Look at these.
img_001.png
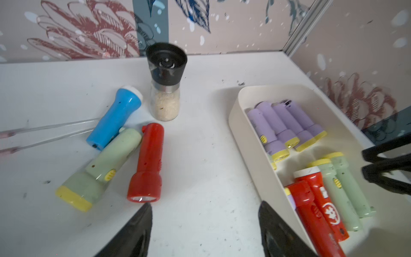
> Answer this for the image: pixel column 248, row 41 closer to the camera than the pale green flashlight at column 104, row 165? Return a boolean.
false
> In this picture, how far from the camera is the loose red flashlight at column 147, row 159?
22.4 cm
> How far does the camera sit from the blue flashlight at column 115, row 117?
24.7 cm
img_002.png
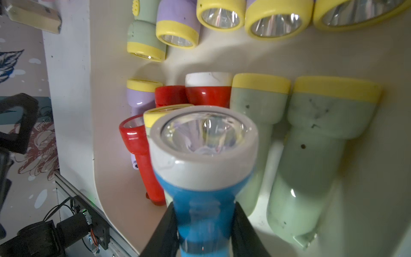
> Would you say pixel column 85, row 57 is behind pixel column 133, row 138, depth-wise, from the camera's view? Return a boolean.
true
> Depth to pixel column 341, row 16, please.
9.5 cm
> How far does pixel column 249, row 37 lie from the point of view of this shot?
14.5 cm
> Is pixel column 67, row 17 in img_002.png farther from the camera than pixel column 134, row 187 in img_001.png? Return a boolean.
true
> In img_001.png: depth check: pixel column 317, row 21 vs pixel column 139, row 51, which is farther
pixel column 317, row 21
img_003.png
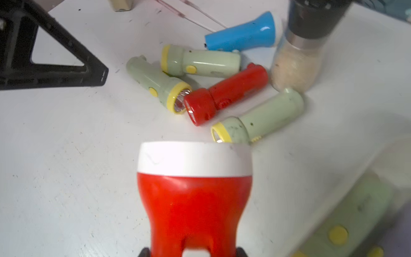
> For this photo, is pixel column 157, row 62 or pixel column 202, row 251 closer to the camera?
pixel column 202, row 251
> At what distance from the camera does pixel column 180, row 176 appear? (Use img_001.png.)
25.9 cm
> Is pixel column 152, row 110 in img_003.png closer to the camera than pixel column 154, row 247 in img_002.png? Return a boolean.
false
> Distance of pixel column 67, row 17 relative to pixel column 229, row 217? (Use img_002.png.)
53.9 cm
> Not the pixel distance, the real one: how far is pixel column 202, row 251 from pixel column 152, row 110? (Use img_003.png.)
28.5 cm
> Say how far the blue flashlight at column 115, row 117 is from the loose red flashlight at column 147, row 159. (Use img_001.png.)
9.2 cm
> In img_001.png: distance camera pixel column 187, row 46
47.4 cm
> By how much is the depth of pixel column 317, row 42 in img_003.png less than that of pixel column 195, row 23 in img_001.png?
18.5 cm
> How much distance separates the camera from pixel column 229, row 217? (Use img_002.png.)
7.2 cm
